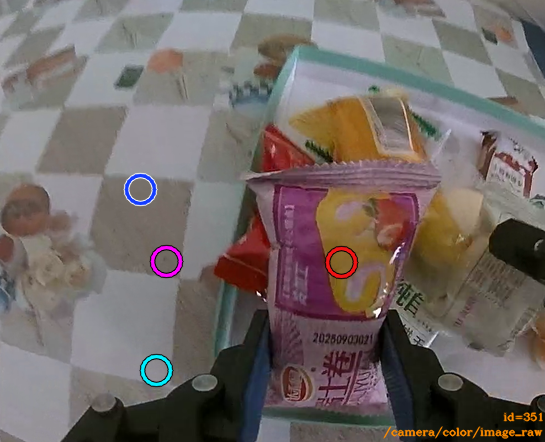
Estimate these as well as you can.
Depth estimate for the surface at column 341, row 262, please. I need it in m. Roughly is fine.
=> 0.09 m.
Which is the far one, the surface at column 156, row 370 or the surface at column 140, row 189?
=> The surface at column 140, row 189.
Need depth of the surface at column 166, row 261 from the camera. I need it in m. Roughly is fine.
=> 0.19 m.
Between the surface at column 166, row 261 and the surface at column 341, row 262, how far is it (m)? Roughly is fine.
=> 0.13 m.
